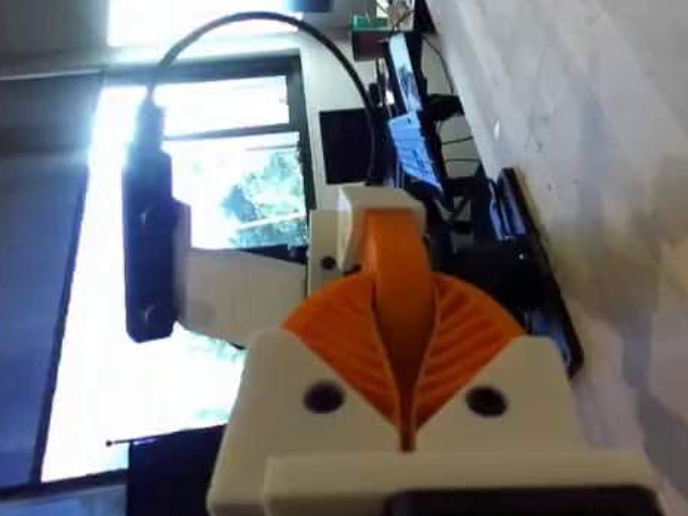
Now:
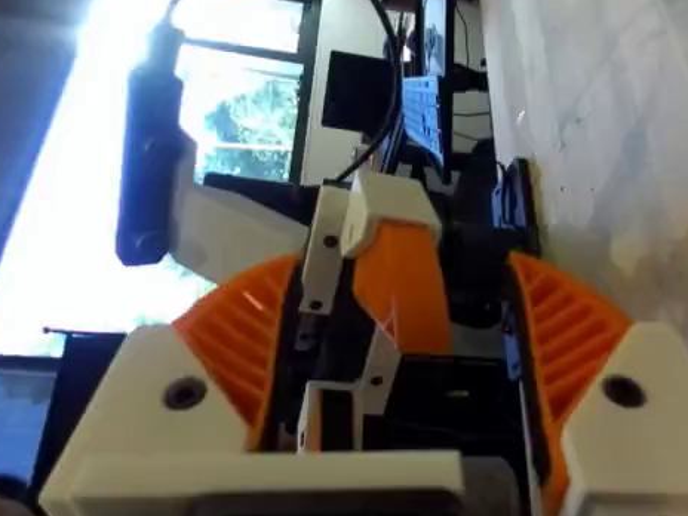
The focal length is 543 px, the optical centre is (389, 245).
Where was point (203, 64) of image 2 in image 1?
[212, 154]
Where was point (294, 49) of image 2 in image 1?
[287, 120]
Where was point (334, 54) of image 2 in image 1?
[322, 114]
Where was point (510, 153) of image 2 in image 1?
[496, 166]
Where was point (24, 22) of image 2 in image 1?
[38, 160]
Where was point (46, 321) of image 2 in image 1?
[108, 435]
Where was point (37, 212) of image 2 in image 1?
[81, 331]
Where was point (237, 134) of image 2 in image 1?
[254, 211]
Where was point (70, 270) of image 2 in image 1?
[121, 379]
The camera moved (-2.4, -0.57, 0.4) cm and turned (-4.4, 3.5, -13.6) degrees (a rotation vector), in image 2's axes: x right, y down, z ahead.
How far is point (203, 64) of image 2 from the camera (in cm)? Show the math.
In image 1: (212, 154)
Lens distortion: small
Without the rotation = (212, 154) rotated by (4.4, -3.5, 13.6) degrees = (204, 63)
Shift in x = 204 - 203 = 1 px, too small to triangulate
Depth by eye ~ 224.8 cm
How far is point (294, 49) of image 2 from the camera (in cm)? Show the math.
In image 1: (287, 120)
Lens distortion: small
Without the rotation = (287, 120) rotated by (4.4, -3.5, 13.6) degrees = (288, 48)
Shift in x = 288 - 294 = -6 px, too small to triangulate
Depth by eye ~ 230.2 cm
